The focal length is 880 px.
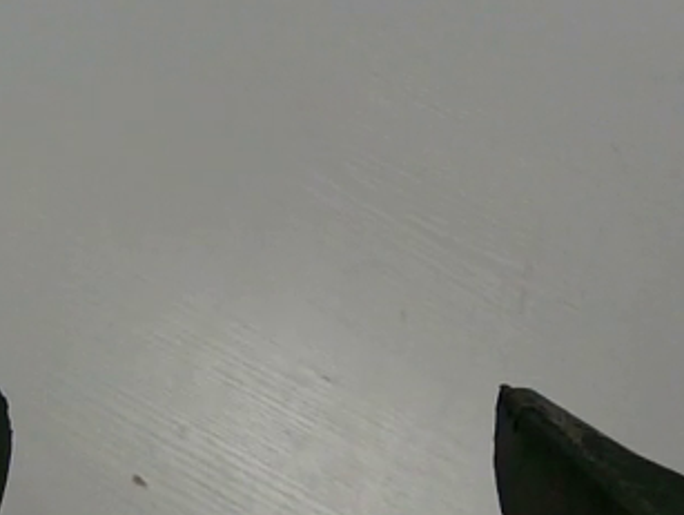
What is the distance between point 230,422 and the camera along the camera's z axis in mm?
407

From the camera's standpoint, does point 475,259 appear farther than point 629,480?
Yes

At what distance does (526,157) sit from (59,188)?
0.251m

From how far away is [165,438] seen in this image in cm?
39.8

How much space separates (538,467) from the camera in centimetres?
12.3

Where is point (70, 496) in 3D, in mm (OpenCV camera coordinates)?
(-122, 107, 380)

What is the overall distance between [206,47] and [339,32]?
0.249 ft

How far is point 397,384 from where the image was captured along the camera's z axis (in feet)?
1.410

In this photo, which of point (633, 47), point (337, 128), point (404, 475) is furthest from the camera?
point (633, 47)

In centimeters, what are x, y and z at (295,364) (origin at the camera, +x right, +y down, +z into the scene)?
(-2.3, 5.2, 42.3)

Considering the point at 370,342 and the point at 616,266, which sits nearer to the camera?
the point at 370,342

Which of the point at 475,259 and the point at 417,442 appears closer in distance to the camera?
the point at 417,442

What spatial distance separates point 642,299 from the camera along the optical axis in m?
0.475

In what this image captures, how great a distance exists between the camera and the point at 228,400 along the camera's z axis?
410 millimetres

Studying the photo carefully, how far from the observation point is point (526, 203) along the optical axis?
0.482 metres

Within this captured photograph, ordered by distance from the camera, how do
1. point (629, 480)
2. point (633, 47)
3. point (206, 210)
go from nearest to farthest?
1. point (629, 480)
2. point (206, 210)
3. point (633, 47)

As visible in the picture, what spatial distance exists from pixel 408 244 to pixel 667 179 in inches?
6.26

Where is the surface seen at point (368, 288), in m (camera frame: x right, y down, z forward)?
(0.013, 0.016, 0.445)

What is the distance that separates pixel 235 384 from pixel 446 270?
0.125 m

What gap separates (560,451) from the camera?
11.4 centimetres

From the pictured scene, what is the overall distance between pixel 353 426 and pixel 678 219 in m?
0.222

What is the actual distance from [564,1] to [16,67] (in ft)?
1.039

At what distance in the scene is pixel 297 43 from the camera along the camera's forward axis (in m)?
0.488
